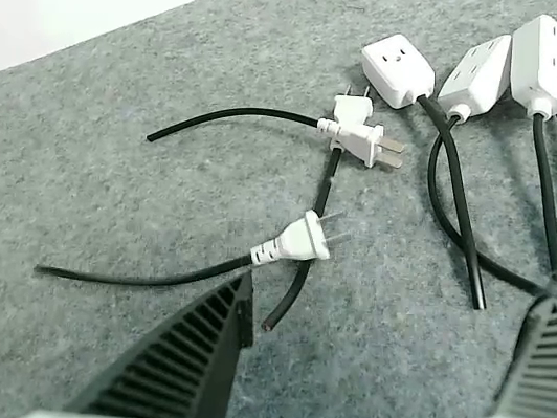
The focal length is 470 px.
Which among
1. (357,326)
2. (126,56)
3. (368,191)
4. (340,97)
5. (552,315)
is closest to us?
(552,315)

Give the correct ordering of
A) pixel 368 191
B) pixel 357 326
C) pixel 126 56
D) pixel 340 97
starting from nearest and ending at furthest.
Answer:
pixel 357 326
pixel 368 191
pixel 340 97
pixel 126 56

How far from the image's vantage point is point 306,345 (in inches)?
8.59

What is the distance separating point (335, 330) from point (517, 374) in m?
0.14

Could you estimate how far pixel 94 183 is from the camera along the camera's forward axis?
1.014 ft

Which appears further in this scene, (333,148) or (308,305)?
(333,148)

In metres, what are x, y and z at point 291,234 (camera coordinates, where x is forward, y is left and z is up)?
(0.240, -0.007, -0.013)

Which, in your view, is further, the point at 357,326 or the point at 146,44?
the point at 146,44

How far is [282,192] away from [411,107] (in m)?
0.10

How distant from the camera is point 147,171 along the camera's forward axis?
0.30m

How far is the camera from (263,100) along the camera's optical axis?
322 mm

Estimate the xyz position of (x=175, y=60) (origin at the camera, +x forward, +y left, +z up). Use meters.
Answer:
(0.372, 0.081, 0.116)

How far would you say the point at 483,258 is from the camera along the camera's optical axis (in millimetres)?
223

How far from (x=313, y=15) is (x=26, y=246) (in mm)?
262

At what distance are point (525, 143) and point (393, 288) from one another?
112 mm

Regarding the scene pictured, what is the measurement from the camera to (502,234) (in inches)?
9.04

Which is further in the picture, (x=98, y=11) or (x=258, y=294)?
(x=98, y=11)

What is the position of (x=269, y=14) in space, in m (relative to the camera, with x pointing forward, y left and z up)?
(0.382, 0.007, 0.156)

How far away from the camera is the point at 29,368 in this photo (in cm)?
24.1

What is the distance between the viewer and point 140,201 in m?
0.29

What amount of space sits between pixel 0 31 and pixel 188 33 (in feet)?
0.55

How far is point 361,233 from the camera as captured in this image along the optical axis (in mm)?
246

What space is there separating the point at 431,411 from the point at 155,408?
0.15m
